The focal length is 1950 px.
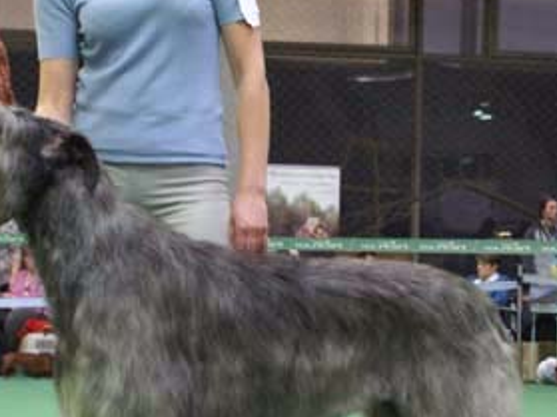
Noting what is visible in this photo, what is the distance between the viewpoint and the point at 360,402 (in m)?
4.44

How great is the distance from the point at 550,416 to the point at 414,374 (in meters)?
7.48

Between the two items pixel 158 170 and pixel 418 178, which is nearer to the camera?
pixel 158 170

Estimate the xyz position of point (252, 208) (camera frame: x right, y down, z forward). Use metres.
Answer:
(-0.06, 0.00, 4.53)

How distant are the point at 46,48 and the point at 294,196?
13.5 metres

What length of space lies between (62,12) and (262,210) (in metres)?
0.66

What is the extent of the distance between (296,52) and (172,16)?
1432 centimetres

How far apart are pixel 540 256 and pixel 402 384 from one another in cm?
1159

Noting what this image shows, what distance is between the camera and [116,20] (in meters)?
4.49

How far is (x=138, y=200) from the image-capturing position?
179 inches

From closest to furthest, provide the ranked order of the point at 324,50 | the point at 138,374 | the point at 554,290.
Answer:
the point at 138,374 → the point at 554,290 → the point at 324,50

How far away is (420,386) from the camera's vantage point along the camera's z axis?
446cm

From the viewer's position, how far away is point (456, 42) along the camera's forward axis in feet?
63.1

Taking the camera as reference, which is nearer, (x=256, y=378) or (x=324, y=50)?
(x=256, y=378)

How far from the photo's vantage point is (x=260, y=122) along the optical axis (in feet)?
15.1

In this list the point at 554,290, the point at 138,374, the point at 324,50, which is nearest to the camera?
the point at 138,374

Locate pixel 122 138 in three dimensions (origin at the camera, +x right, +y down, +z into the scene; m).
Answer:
(-0.36, -0.16, 4.53)

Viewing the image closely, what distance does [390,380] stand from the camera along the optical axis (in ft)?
14.6

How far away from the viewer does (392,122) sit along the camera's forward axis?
746 inches

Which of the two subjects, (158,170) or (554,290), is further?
(554,290)

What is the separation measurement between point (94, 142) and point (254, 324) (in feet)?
2.05

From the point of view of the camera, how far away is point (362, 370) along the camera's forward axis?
14.5 ft

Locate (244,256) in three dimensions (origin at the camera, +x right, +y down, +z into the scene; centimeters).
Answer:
(-8, 11, 439)
